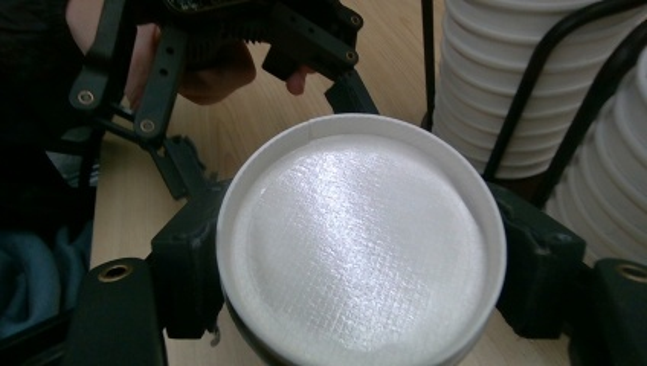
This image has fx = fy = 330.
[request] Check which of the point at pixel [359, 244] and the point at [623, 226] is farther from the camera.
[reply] The point at [623, 226].
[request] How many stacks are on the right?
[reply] two
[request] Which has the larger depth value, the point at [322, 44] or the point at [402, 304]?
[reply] The point at [322, 44].
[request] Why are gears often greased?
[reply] Grease reduces friction and wear between their teeth.
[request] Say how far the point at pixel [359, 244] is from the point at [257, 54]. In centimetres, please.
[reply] About 35.1 cm.
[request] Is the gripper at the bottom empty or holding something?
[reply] It is holding something round and white.
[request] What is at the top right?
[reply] stacked white cups
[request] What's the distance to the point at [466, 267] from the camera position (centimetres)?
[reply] About 7.6 cm.
